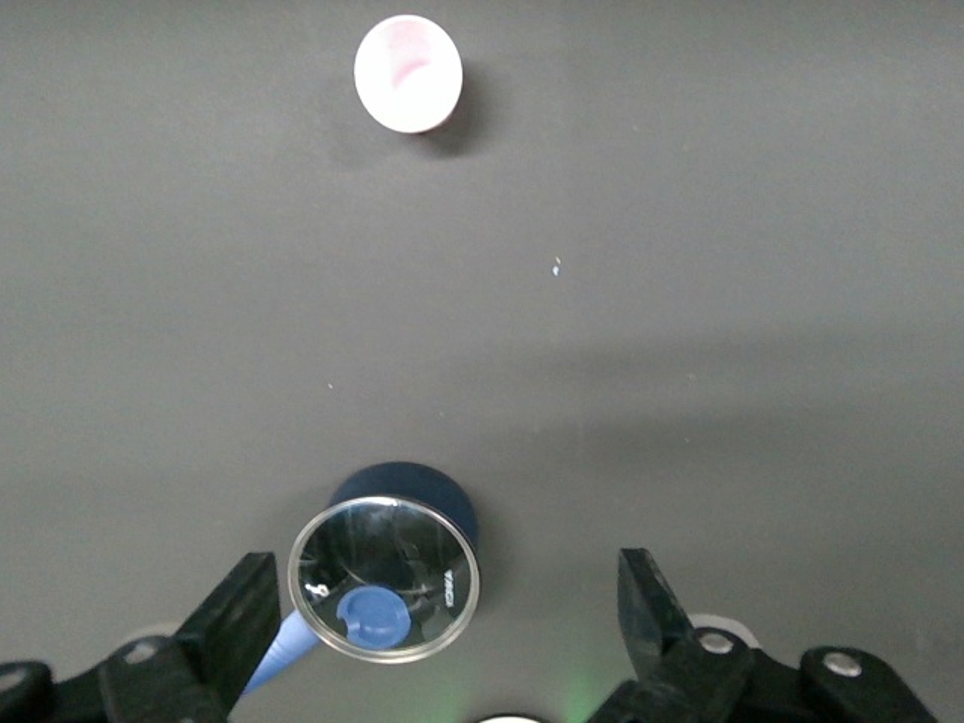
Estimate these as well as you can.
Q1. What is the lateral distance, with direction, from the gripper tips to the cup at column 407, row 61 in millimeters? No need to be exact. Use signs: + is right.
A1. -48

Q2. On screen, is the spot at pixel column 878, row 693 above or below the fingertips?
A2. below

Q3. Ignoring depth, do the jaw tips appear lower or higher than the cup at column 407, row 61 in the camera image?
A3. lower

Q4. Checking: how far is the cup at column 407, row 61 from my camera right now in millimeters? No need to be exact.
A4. 426

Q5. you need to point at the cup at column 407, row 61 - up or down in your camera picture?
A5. up

